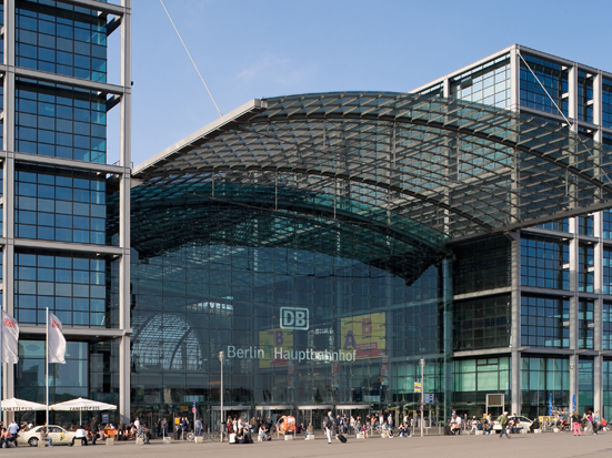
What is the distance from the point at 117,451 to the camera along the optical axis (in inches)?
1421

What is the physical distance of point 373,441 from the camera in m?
44.8

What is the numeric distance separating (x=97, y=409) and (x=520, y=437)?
24589 mm

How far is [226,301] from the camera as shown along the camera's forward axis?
58.7 metres

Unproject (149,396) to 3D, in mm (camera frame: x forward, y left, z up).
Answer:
(53592, 10041, -10757)

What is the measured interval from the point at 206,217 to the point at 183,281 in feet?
17.3

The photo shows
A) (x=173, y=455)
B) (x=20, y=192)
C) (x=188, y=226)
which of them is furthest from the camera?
(x=188, y=226)

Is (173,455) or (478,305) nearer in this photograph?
(173,455)

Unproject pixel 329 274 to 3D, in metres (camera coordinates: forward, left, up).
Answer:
(64.87, -1.79, -3.51)

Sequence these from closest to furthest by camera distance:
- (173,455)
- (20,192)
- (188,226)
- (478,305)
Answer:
(173,455)
(20,192)
(188,226)
(478,305)

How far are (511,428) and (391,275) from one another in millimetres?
16465

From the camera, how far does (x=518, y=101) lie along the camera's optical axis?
69.7 m

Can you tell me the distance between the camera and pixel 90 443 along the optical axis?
46.5 meters

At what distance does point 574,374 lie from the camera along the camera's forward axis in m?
71.8

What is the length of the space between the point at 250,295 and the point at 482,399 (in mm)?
23922

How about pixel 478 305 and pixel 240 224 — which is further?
pixel 478 305

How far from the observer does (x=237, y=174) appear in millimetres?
59513

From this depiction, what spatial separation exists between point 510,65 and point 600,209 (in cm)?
1759

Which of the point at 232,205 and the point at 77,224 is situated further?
the point at 232,205

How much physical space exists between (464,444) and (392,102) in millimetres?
19999

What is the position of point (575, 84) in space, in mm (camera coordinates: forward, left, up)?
(73889, -23384, 12522)

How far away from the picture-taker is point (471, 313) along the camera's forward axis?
73100mm

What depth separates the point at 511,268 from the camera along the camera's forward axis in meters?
69.3
